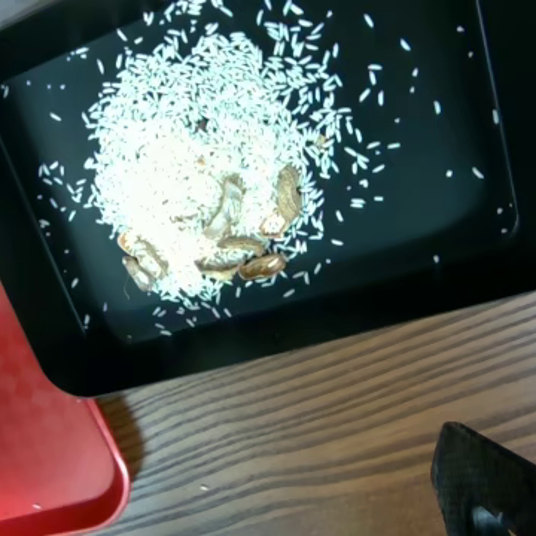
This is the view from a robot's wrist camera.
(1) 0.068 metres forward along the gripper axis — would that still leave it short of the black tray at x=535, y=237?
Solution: yes
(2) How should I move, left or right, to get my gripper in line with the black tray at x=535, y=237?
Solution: right
